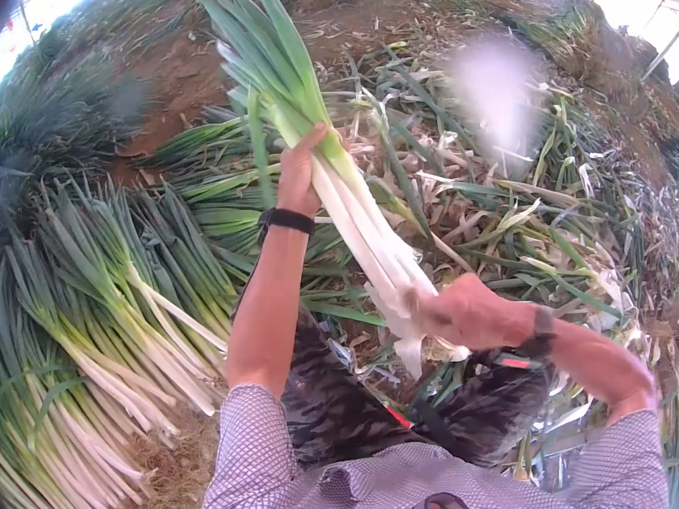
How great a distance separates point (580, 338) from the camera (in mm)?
235

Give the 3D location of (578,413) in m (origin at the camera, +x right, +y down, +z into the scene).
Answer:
(0.553, 0.382, 0.426)

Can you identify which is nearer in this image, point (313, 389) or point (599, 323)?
point (313, 389)

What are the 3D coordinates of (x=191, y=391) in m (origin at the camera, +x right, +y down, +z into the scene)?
(-0.377, 0.331, 0.589)

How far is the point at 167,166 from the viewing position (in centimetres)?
98.4

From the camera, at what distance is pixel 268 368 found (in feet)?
1.047

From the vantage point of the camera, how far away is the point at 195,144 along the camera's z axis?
97.1 cm

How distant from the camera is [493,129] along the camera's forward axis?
107.2cm

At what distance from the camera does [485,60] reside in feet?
4.581

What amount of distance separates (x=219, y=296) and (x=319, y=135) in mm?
633

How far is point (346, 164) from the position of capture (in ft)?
1.262

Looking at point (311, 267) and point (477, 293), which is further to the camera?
point (311, 267)

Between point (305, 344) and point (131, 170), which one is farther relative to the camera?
point (131, 170)

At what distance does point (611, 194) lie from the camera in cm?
94.6

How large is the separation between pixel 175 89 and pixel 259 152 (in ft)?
3.927

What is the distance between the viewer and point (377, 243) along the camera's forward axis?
0.359 meters

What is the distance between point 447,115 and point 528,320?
1.104 m

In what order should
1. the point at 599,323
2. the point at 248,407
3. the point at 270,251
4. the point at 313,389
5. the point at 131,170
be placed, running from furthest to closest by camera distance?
the point at 131,170 > the point at 599,323 > the point at 313,389 > the point at 270,251 > the point at 248,407

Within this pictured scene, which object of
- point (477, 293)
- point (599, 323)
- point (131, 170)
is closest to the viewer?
point (477, 293)

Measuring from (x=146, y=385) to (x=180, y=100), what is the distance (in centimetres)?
122.9

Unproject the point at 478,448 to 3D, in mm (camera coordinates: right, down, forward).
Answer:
(246, 362, 397)

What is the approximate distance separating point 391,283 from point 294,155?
0.667 ft

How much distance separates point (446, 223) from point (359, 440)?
0.719 metres
